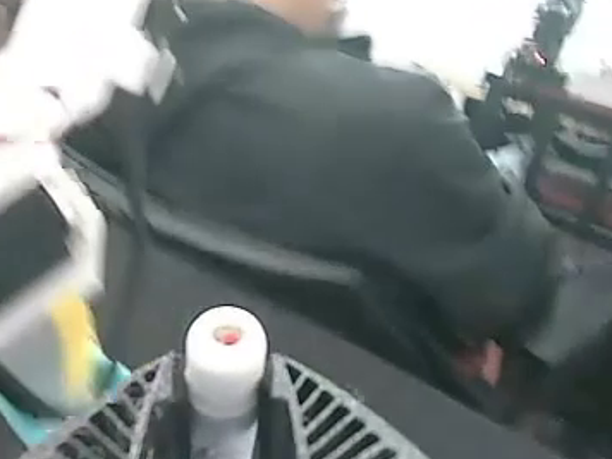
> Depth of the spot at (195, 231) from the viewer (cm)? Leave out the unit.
68.9
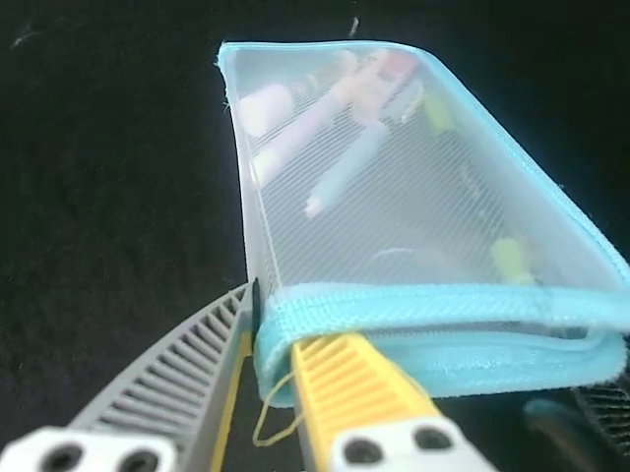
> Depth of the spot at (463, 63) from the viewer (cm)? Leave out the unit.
32.3
